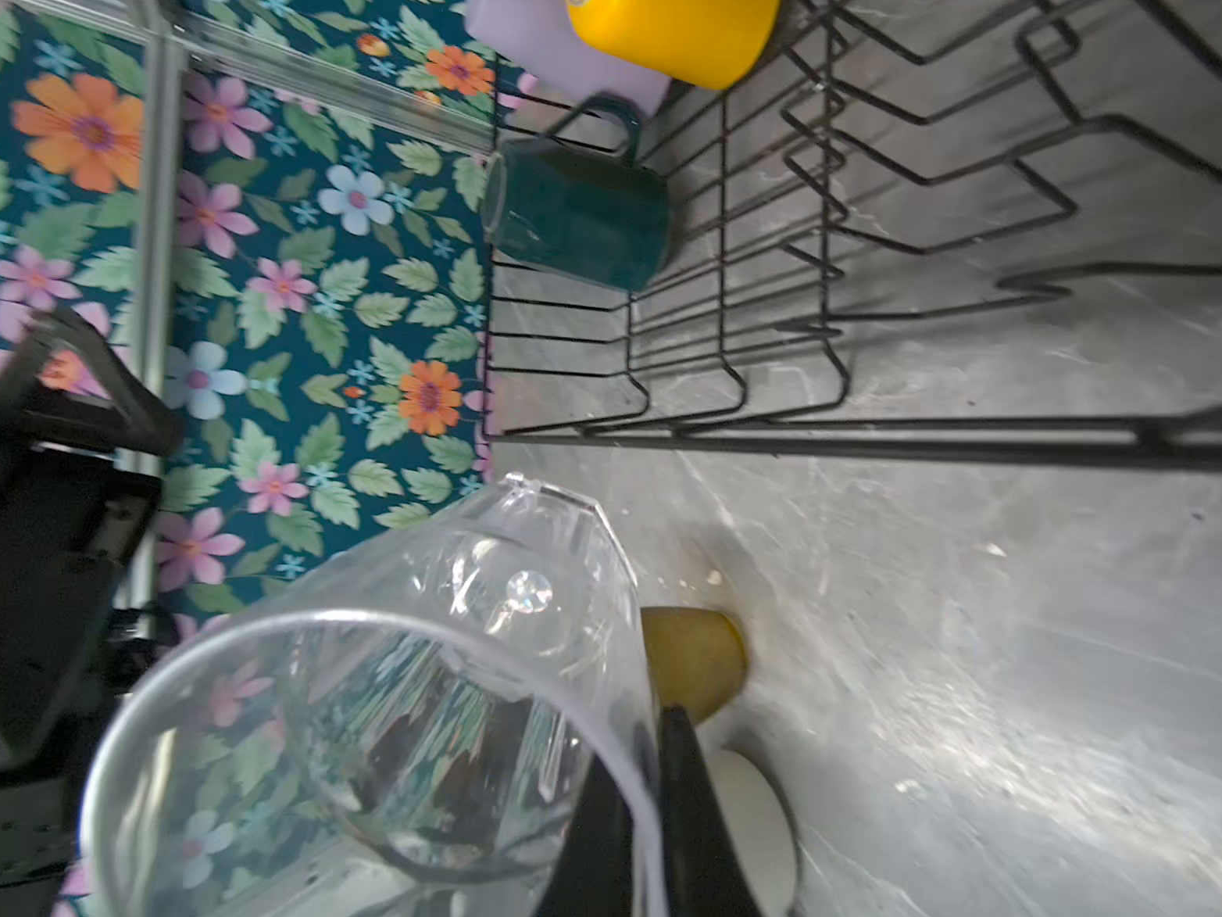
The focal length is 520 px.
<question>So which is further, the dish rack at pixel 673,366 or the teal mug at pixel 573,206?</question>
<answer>dish rack</answer>
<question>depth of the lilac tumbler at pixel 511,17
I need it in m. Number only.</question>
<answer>0.326</answer>
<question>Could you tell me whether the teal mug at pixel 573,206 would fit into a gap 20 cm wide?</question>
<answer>Yes</answer>
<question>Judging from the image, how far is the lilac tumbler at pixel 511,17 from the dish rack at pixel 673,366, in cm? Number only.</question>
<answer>23.3</answer>
